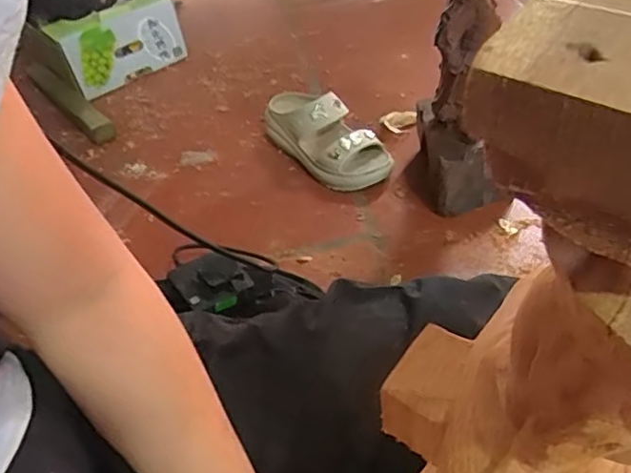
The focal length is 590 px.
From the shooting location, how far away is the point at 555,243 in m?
0.14

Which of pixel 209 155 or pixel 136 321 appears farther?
pixel 209 155

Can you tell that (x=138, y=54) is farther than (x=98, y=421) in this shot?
Yes

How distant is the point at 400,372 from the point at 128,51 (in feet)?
3.58

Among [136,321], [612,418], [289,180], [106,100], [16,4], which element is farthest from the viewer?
[106,100]

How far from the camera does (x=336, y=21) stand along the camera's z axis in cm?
131.4

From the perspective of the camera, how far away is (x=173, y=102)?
3.764 feet

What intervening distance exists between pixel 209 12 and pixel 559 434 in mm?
1435

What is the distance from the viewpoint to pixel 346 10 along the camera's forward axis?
1.35m

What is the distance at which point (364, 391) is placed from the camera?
1.473ft

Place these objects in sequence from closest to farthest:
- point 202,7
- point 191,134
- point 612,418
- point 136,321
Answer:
point 612,418 → point 136,321 → point 191,134 → point 202,7

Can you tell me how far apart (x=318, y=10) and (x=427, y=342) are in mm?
1229

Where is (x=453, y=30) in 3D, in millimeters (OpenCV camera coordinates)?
(158, -237, 664)

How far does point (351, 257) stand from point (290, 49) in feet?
2.14

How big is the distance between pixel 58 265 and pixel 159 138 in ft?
2.50

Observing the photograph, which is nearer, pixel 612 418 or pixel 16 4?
pixel 612 418

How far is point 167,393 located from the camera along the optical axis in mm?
391

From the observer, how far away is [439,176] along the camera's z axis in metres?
0.79

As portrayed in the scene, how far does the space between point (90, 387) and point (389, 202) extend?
1.850ft

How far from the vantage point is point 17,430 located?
0.33 metres

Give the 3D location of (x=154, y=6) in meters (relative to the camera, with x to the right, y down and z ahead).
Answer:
(-0.305, -0.442, 1.169)

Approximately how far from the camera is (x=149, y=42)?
1.19 meters

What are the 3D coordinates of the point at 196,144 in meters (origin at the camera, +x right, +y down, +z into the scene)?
(-0.200, -0.157, 1.033)
